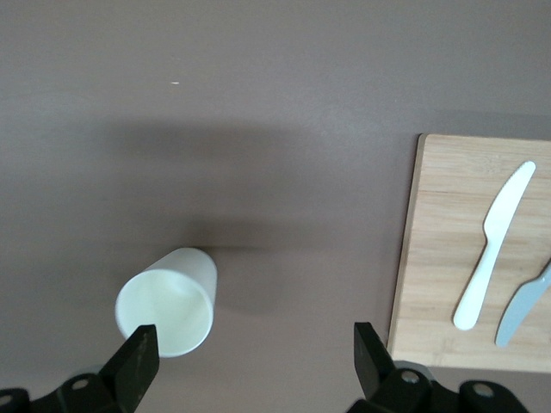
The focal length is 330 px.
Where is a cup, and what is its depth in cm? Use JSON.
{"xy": [170, 296], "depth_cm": 33.3}
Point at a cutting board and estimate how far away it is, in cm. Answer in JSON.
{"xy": [461, 171], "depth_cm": 30.5}
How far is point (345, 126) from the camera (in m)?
0.310
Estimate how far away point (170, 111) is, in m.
0.307
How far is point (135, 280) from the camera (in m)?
0.265
